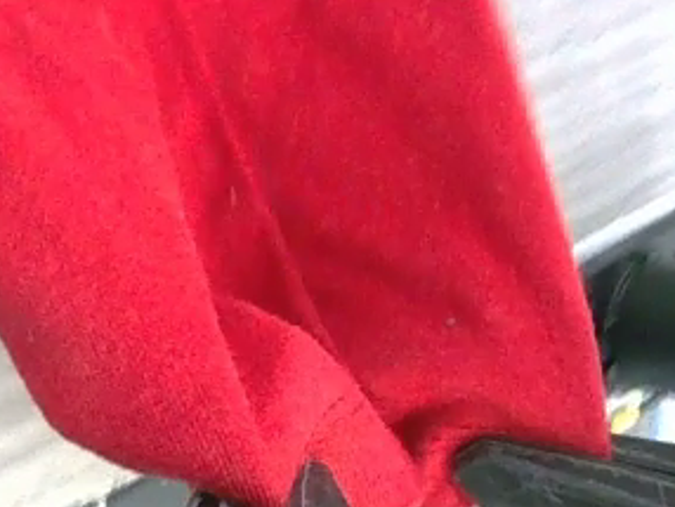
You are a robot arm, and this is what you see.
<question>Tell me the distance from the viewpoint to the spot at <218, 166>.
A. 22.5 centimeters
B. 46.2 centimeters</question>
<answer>A.</answer>
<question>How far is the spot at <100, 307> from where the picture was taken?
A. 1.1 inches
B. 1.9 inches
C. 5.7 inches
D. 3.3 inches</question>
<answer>C.</answer>
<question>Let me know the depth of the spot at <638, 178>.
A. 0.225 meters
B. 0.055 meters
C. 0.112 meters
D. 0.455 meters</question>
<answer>D.</answer>
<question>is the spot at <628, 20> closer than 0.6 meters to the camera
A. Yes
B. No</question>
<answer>A.</answer>
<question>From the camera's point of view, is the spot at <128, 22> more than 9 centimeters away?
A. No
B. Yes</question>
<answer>B.</answer>
